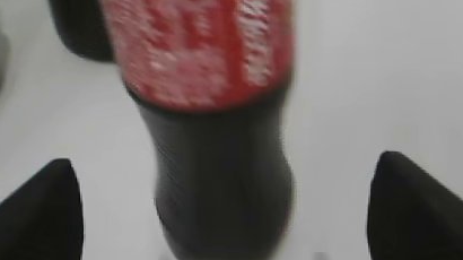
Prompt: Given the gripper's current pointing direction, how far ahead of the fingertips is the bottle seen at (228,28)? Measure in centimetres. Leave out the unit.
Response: 3.4

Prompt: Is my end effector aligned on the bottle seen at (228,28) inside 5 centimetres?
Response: Yes.

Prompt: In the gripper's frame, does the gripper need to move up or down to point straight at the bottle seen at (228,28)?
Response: up

